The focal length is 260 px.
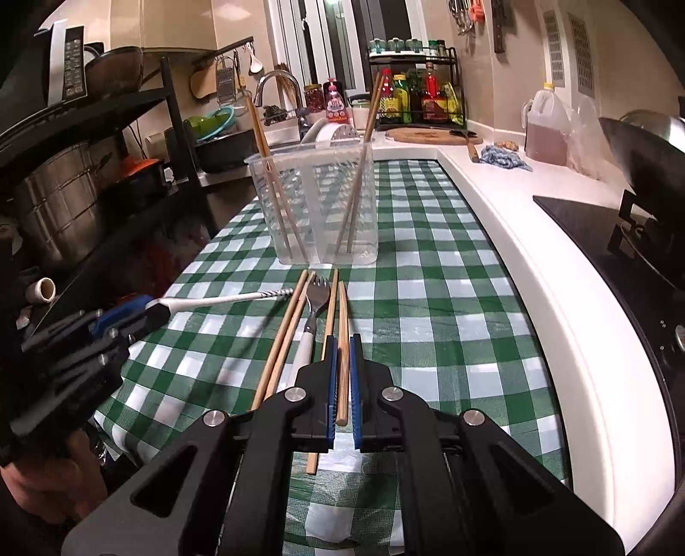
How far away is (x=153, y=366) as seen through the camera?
0.239m

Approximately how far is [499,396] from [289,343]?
0.650ft

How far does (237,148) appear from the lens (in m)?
0.703

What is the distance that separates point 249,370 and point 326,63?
1.446m

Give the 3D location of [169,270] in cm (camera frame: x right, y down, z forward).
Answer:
(-60.3, -3.2, 77.8)

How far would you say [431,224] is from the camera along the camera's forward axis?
15.66 inches

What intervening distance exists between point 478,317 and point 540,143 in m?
0.650

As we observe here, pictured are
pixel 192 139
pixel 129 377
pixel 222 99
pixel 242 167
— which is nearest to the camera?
pixel 129 377

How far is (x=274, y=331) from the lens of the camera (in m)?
0.266

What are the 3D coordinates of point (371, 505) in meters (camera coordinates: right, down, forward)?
(0.019, 0.150, 0.126)

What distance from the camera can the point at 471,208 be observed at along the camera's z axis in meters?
0.430

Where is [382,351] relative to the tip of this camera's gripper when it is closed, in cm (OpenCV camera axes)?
(3.5, 2.8, 10.0)

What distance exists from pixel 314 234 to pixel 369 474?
26.8cm

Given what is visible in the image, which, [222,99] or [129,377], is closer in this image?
[129,377]

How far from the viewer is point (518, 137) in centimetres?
63.0

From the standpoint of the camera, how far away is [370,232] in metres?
0.315

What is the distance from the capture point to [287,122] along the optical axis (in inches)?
41.47

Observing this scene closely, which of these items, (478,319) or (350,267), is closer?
(478,319)

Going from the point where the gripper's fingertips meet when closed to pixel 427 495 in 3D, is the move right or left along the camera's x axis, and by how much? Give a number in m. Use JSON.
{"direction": "right", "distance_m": 0.018}

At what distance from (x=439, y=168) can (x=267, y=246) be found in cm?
52.0

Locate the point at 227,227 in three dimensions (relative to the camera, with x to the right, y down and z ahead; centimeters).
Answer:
(-24.0, -11.1, 50.9)

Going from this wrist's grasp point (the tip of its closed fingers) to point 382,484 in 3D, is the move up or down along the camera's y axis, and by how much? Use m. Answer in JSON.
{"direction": "down", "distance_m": 0.103}

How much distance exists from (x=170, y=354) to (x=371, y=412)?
279 mm

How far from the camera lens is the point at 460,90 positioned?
2.641 ft

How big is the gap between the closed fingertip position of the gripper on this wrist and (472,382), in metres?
0.132

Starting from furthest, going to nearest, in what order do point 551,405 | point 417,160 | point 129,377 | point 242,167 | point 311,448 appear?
point 242,167
point 417,160
point 129,377
point 551,405
point 311,448

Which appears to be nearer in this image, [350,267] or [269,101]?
[350,267]
